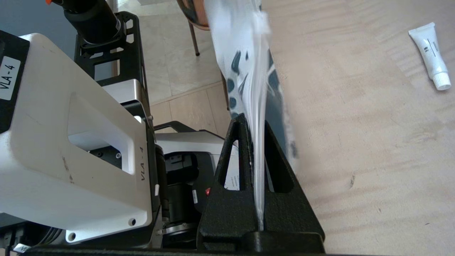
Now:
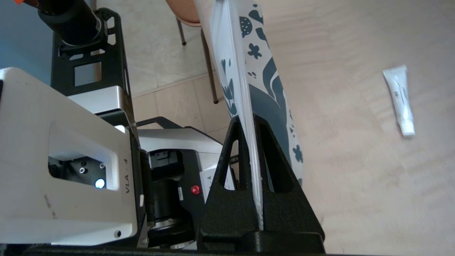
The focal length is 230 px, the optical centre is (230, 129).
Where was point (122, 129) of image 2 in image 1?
[138, 119]
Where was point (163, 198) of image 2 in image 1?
[177, 202]
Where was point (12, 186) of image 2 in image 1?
[33, 140]
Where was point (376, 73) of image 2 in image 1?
[401, 33]
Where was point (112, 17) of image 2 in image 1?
[131, 20]
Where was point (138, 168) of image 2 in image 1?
[154, 160]
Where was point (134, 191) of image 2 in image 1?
[149, 180]
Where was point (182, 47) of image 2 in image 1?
[195, 57]
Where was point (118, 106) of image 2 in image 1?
[135, 97]
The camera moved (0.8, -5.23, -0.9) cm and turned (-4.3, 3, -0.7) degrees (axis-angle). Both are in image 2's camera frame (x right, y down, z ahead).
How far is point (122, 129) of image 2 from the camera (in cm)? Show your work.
In image 1: (138, 119)
Lens distortion: small
Corrected for the turn = (138, 119) rotated by (4.3, -3, 0.7) degrees = (123, 100)
Disparity in y = 100 − 129 = -29 px
Pixels from centre = 100 − 129 = -29 px
Depth = (focal length × move down − pixels from centre × move ahead) ÷ disparity = (230 × (-5.23) − (-29) × (-0.9)) ÷ (-29) = (-1202.9 − 26.1) ÷ (-29) = -1229 ÷ (-29) = 42.4 cm
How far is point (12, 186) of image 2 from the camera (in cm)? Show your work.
In image 1: (33, 140)
Lens distortion: small
Corrected for the turn = (33, 140) rotated by (4.3, -3, 0.7) degrees = (11, 120)
Disparity in y = 120 − 186 = -66 px
Pixels from centre = 120 − 129 = -9 px
Depth = (focal length × move down − pixels from centre × move ahead) ÷ disparity = (230 × (-5.23) − (-9) × (-0.9)) ÷ (-66) = (-1202.9 − 8.1) ÷ (-66) = -1211 ÷ (-66) = 18.3 cm
